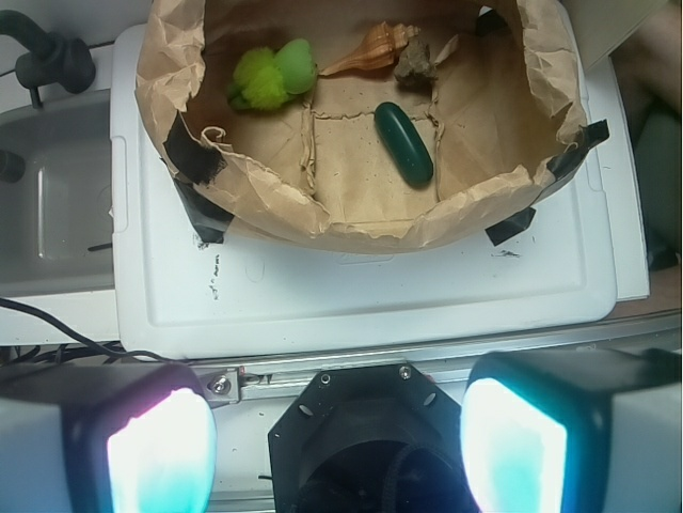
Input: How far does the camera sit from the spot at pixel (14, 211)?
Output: 29.3 cm, roughly.
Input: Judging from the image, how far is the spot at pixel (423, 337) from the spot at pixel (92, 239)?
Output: 28.5 cm or so.
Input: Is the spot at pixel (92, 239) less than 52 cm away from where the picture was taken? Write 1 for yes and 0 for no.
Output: 1
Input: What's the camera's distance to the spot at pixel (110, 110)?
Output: About 29.0 cm from the camera.
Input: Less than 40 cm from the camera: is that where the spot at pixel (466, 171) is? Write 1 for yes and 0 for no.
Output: 1
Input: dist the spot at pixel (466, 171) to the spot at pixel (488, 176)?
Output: I'd say 1.9 cm.
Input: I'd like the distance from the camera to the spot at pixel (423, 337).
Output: The spot at pixel (423, 337) sits about 27.4 cm away.
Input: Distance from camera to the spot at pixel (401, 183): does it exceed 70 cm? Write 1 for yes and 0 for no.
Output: 0
